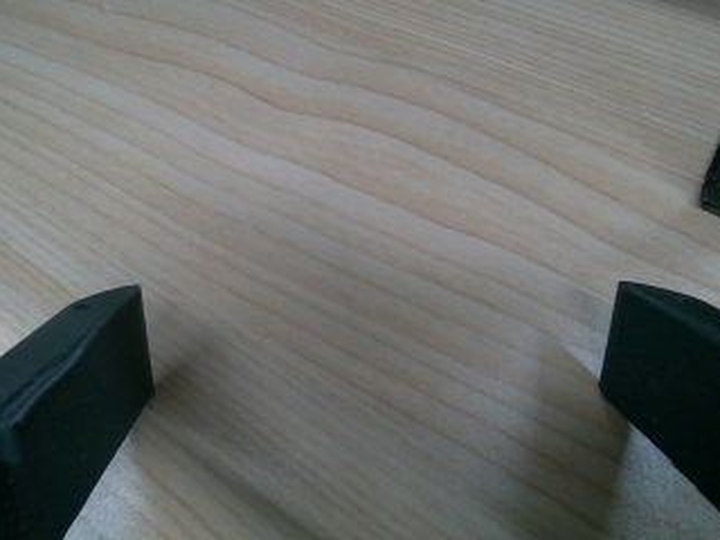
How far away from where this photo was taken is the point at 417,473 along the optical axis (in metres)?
0.079

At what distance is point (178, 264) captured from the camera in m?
0.093

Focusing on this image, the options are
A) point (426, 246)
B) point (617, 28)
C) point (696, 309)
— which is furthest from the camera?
point (617, 28)

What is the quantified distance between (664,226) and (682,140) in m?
0.026

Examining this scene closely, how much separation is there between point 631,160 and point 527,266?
0.039 m

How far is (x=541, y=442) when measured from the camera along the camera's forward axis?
0.082m

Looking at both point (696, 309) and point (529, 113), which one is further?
point (529, 113)

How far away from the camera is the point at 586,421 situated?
0.277ft

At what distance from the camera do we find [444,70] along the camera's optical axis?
12.3cm

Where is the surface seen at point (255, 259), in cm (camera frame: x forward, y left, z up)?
(9.5, 2.1, 0.2)

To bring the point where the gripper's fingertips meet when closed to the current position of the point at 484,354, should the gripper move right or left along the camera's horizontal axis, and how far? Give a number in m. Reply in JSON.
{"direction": "right", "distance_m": 0.020}

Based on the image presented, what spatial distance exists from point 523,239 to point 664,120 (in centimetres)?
5.1

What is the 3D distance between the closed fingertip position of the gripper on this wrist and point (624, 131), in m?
0.071

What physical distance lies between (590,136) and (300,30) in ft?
0.252

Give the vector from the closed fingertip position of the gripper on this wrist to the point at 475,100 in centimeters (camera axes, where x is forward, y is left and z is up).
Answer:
(0.6, -2.6, 4.7)

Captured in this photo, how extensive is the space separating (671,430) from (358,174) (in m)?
0.071

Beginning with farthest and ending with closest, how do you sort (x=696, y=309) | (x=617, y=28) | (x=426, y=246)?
(x=617, y=28) > (x=426, y=246) > (x=696, y=309)

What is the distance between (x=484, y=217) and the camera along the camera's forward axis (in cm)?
10.3

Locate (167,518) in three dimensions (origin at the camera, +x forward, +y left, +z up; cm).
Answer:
(7.3, 3.0, -3.8)

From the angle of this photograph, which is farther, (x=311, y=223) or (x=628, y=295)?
(x=311, y=223)

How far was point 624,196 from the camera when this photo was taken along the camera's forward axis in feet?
0.352

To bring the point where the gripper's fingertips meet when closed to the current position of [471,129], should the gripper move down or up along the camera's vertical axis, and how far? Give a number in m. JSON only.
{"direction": "up", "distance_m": 0.039}

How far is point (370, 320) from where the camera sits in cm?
9.1

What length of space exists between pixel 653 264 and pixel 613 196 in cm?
1.7

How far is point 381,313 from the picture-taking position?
0.091 meters

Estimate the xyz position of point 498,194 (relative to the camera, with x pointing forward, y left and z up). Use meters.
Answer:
(0.106, -0.029, 0.016)

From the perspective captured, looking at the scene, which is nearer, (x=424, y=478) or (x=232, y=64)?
(x=424, y=478)
